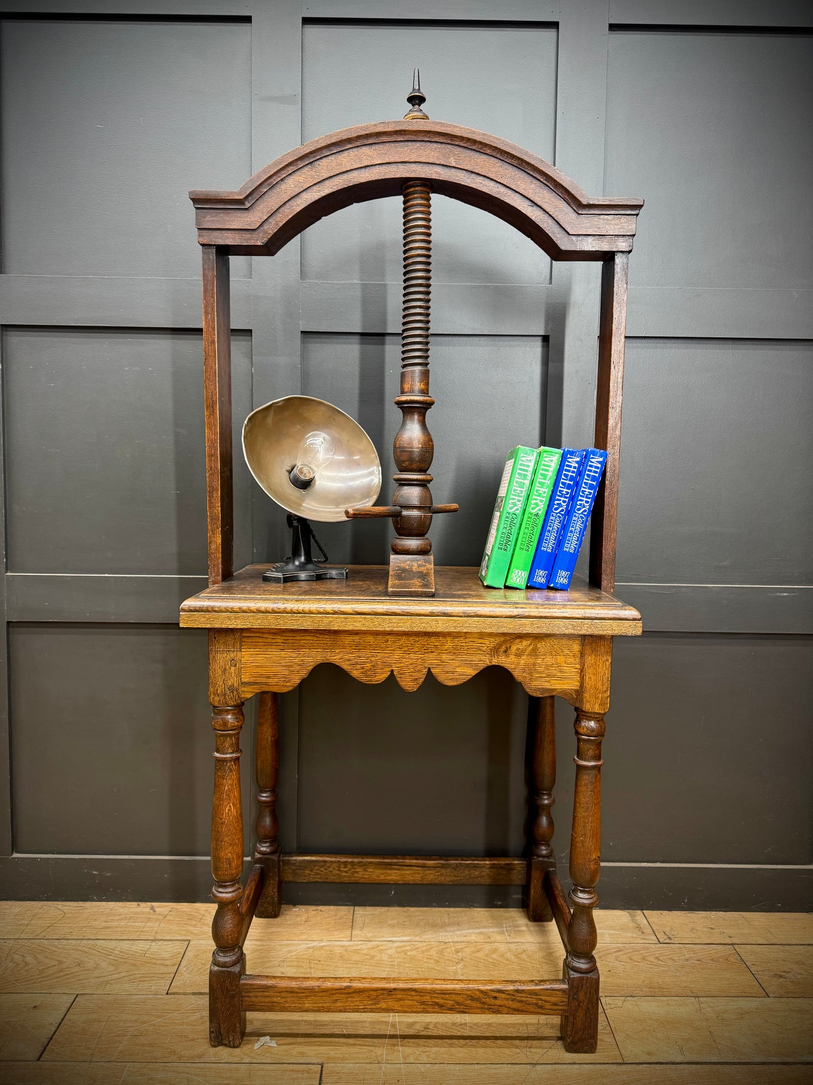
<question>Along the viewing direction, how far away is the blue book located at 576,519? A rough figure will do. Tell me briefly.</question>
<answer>Around 1.3 metres.</answer>
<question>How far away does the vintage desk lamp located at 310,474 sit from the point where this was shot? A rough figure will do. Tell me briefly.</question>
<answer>Looks like 1.3 metres.</answer>
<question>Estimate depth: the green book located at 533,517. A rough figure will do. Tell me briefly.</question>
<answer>About 1.3 metres from the camera.</answer>
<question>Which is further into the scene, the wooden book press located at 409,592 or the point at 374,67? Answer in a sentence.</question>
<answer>The point at 374,67 is the farther one.</answer>
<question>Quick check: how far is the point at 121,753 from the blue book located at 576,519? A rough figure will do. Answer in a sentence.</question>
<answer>It comes to 1.0 metres.</answer>
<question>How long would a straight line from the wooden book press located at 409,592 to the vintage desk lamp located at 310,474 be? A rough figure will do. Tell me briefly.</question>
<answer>Around 0.3 metres.</answer>
